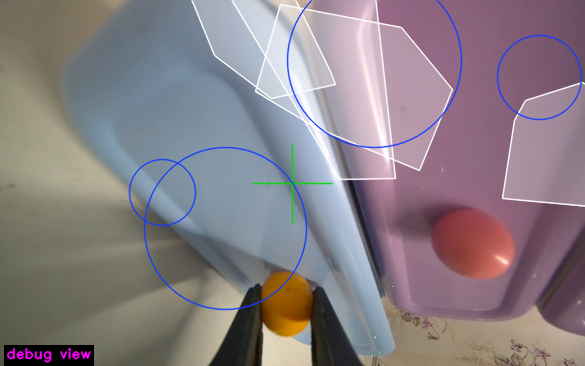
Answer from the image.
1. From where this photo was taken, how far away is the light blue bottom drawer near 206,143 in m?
0.052
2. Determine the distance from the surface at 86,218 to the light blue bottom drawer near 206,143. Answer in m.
0.046
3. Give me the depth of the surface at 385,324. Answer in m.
0.107
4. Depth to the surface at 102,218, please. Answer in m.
0.066
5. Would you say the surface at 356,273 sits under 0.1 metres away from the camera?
yes
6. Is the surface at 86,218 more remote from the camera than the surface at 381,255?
no
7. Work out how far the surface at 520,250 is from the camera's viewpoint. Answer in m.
0.077
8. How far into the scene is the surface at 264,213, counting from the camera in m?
0.070
